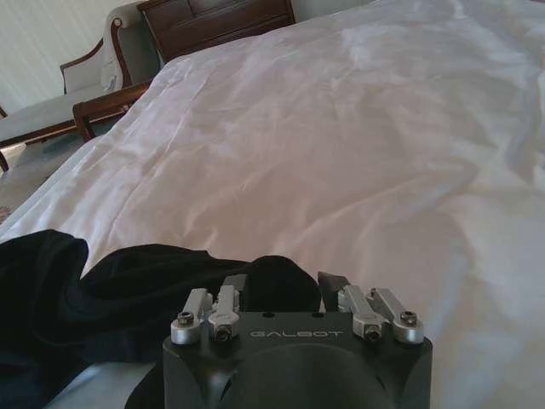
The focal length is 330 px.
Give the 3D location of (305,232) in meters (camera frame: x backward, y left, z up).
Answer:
(-0.353, -0.039, -0.027)

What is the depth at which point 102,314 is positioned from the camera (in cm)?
23.9

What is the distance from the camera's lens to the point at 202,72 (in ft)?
3.464

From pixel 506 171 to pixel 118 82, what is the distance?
2.921 metres

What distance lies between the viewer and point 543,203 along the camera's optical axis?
11.67 inches

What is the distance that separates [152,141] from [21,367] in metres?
0.522

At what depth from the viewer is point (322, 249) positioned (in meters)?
0.327

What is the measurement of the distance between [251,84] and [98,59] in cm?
299.4

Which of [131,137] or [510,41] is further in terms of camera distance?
[131,137]

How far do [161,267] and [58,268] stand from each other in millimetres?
80

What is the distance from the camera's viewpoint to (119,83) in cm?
267.0

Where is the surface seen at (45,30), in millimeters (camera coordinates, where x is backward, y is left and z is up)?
(-3074, 2070, 1637)

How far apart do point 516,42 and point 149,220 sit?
64.5cm

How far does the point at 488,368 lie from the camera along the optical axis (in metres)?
0.209

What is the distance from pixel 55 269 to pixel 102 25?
11.609 ft

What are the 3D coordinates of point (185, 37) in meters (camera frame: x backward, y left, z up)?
(-2.686, 0.673, 1.365)

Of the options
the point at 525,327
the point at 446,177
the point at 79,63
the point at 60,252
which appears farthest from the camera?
the point at 79,63

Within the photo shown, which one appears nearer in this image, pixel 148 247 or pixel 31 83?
pixel 148 247

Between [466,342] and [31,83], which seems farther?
[31,83]

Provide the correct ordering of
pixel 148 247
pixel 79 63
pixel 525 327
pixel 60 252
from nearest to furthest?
1. pixel 525 327
2. pixel 60 252
3. pixel 148 247
4. pixel 79 63

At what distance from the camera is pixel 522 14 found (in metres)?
0.632

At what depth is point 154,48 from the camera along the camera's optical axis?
9.999 ft

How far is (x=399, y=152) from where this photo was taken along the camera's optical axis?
41.6 centimetres
